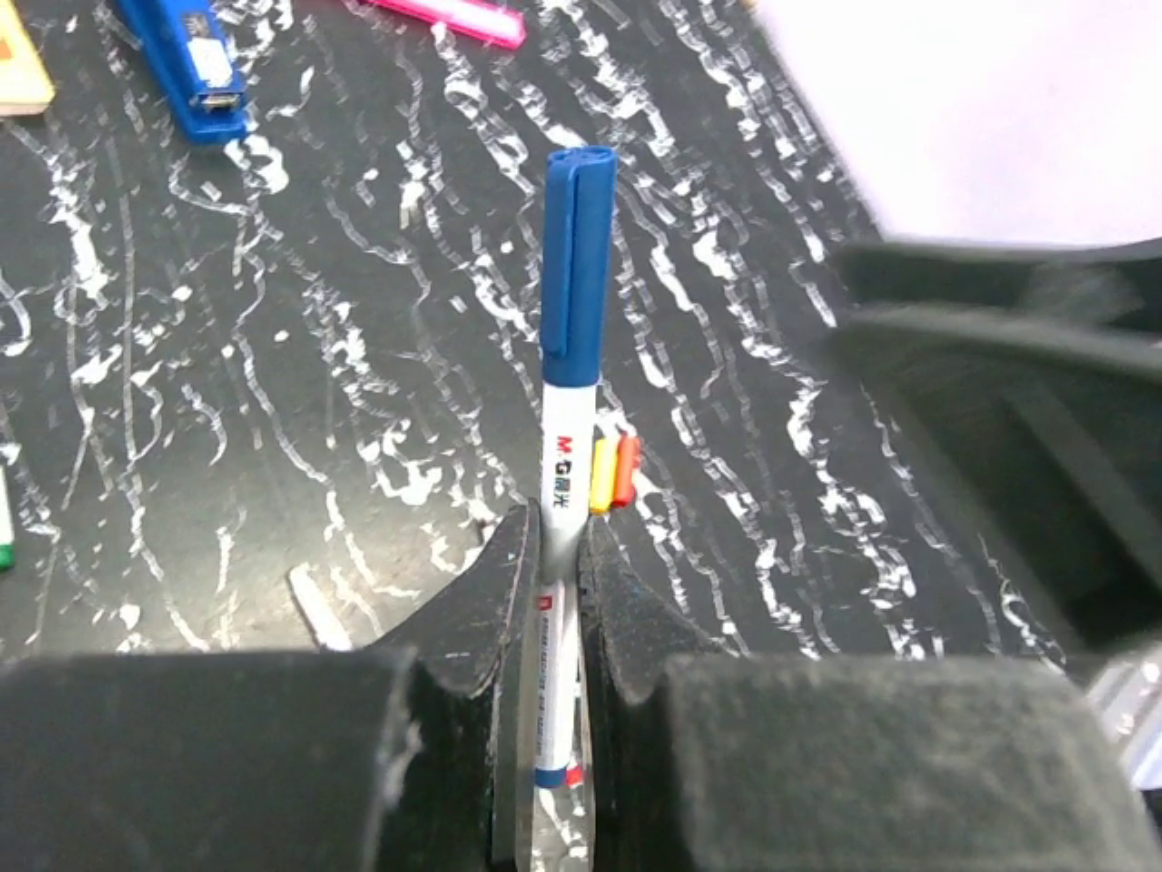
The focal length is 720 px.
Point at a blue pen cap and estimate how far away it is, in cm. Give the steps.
Pixel: (583, 173)
Edges: (568, 386), (583, 147)
Apparent size = sqrt((583 - 568)^2 + (386 - 147)^2) = 239 px
Physical size ≈ 4.0 cm
Depth = focal length * physical size / apparent size = 720 * 4.0 / 239 = 12.1 cm
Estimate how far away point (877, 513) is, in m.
0.515
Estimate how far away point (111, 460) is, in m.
0.301
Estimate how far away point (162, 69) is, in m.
0.372
